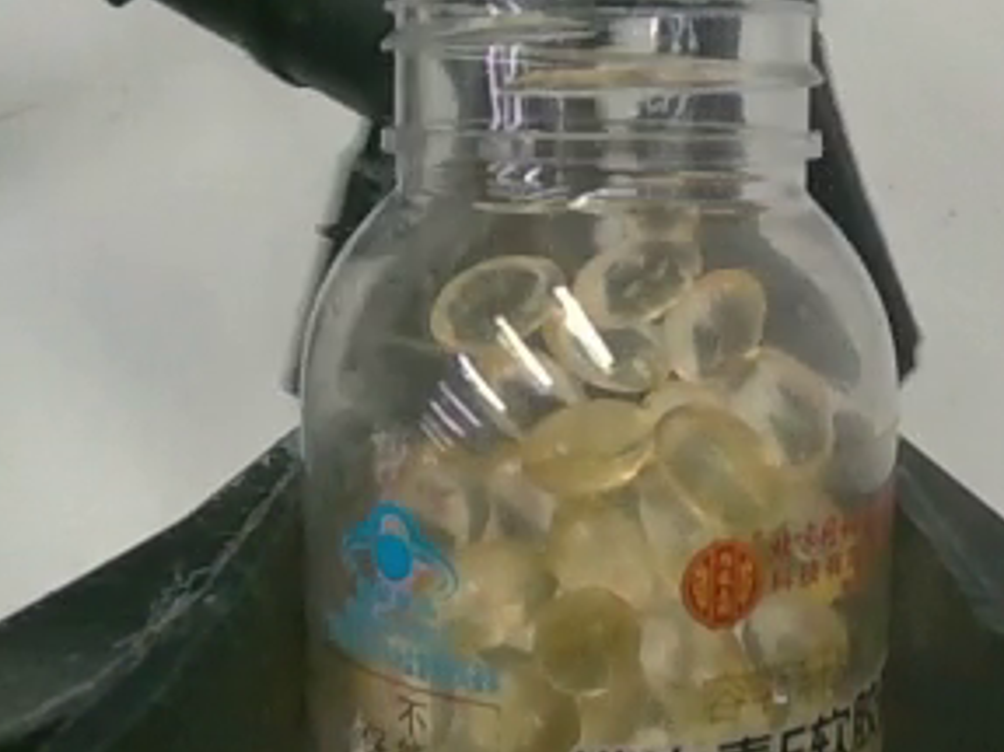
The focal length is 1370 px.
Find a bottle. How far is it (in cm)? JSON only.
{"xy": [596, 389], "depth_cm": 9.3}
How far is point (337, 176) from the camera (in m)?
0.601
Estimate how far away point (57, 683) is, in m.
0.075
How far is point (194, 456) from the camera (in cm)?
50.7
